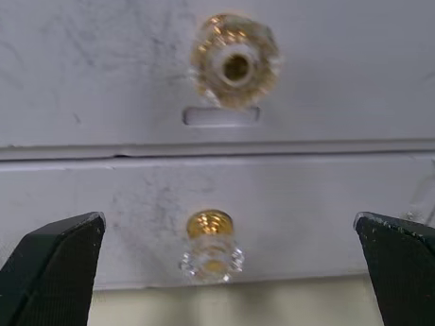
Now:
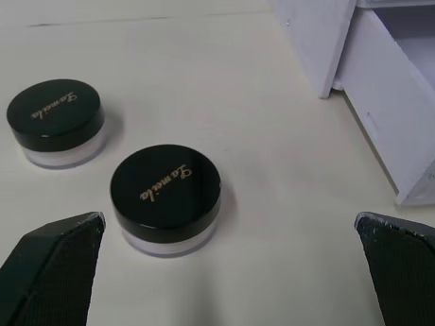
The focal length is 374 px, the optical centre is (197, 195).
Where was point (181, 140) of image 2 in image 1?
out of view
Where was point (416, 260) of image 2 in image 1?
on the gripper
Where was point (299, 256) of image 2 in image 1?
out of view
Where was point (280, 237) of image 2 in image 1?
out of view
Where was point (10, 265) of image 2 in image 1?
on the gripper
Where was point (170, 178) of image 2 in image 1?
out of view
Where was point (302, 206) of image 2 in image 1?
out of view
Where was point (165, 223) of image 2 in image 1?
out of view
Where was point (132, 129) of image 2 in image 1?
out of view
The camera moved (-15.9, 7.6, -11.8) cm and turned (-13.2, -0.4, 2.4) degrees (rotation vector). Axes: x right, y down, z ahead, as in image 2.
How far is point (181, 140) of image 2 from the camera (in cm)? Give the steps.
In image 1: out of view, so can't triangulate
Estimated depth ~ 24.1 cm
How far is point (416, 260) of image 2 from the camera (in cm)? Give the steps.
In image 1: it moves with the camera, so can't triangulate
Estimated depth ~ 7.5 cm
